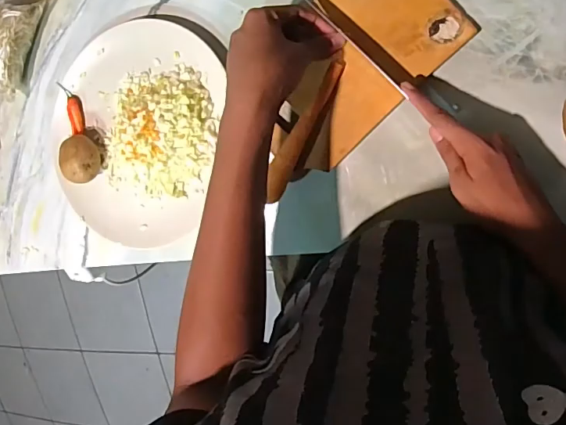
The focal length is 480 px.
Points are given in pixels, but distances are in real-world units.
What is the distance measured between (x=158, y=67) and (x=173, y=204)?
0.155m

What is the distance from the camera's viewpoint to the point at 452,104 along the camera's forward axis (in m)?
0.447

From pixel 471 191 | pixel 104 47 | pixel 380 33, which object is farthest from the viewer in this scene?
pixel 104 47

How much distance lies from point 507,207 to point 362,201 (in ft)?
0.546

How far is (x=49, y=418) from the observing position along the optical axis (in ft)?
6.903

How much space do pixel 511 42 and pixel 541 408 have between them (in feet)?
1.192

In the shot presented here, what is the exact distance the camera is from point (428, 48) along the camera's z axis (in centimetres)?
43.0

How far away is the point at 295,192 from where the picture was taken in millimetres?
513

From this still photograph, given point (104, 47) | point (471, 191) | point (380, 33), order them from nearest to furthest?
point (471, 191) → point (380, 33) → point (104, 47)

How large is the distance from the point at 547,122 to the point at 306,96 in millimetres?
239

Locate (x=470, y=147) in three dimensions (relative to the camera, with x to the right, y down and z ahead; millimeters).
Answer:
(154, -58, 381)

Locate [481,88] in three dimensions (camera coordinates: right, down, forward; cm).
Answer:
(18.8, -12.8, 43.6)

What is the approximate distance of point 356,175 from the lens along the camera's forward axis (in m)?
0.493

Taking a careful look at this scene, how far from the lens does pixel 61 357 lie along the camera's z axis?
196.6 cm

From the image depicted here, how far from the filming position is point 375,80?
455 mm

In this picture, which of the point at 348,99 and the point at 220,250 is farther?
the point at 348,99

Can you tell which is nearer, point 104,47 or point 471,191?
point 471,191

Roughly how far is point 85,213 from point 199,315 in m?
0.278

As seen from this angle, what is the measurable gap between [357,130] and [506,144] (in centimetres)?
14.9

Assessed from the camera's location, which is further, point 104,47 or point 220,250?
point 104,47

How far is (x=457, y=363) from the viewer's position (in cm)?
24.0

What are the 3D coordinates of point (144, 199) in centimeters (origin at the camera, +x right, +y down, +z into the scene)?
(-16.4, -1.9, 55.0)

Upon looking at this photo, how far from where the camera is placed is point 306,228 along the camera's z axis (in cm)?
51.7
